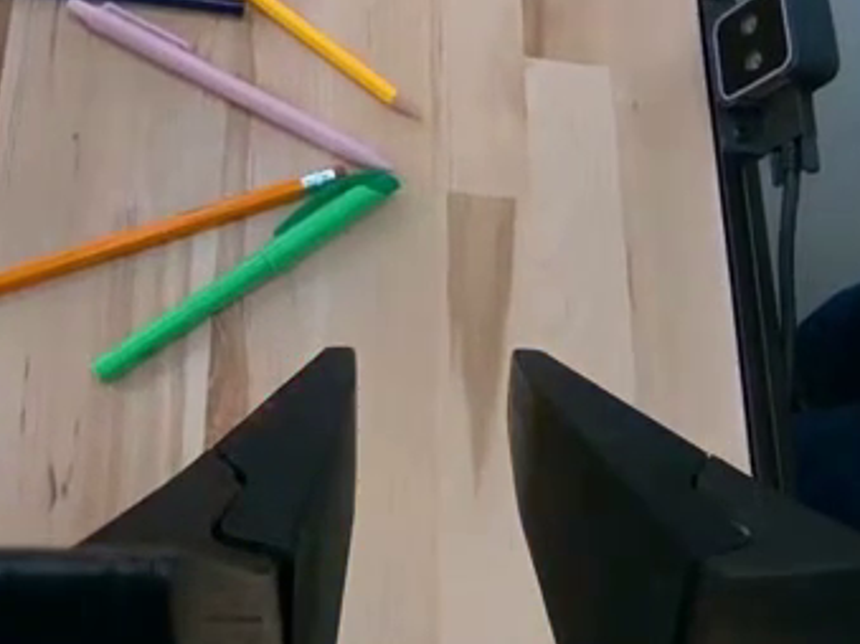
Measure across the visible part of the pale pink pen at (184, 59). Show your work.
Physical size ≈ 14.8 cm
Edge pixels: (70, 0), (390, 165)
Apparent size = √((390 - 70)² + (165 - 0)²) = 360 px
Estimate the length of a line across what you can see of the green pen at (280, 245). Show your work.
Physical size ≈ 13.7 cm
Edge pixels: (96, 375), (385, 173)
Apparent size = √((385 - 96)² + (375 - 173)²) = 353 px
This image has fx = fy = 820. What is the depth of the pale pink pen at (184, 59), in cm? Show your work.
Distance from the camera = focal length · physical size / apparent size = 820 · 14.8 / 360 = 33.7 cm
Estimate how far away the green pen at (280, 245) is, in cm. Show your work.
Distance from the camera = focal length · physical size / apparent size = 820 · 13.7 / 353 = 31.8 cm
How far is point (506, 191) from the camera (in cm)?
36.3
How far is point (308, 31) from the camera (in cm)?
35.6
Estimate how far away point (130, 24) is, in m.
0.34
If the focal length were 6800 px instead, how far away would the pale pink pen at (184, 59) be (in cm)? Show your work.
Distance from the camera = focal length · physical size / apparent size = 6800 · 14.8 / 360 = 279.6 cm
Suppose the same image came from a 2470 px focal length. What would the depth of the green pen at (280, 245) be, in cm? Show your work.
Distance from the camera = focal length · physical size / apparent size = 2470 · 13.7 / 353 = 95.9 cm
